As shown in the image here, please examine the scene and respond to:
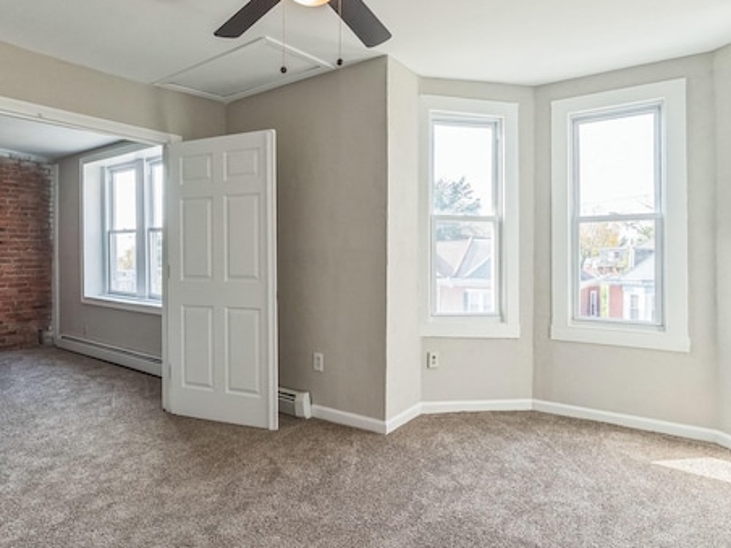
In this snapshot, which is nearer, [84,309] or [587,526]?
[587,526]

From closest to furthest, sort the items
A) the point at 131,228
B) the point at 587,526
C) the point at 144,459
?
the point at 587,526 → the point at 144,459 → the point at 131,228

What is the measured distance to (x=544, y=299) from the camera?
365 centimetres

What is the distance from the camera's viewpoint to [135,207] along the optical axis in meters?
5.26

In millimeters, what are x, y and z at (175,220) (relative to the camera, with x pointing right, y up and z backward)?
(-1484, 420, -3552)

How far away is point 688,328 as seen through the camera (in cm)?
323

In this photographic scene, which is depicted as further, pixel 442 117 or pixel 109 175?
pixel 109 175

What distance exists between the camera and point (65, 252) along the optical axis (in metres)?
5.68

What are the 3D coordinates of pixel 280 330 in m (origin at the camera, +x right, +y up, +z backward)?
(-0.67, -0.44, -3.66)

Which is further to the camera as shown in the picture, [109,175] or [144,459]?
[109,175]

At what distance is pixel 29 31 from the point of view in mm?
2556

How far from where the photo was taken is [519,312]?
3.68 metres

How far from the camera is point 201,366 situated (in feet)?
11.4

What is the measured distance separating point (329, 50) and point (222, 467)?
2626 millimetres

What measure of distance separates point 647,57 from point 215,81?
10.0 feet

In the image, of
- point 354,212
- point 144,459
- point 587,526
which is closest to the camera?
point 587,526

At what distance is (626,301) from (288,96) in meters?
2.94

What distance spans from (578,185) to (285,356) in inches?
102

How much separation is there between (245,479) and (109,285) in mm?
4022

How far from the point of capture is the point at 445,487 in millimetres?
2521

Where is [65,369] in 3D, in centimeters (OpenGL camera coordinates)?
(-307, -97, -470)

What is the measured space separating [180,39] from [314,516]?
2.76m

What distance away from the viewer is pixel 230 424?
3.34 metres
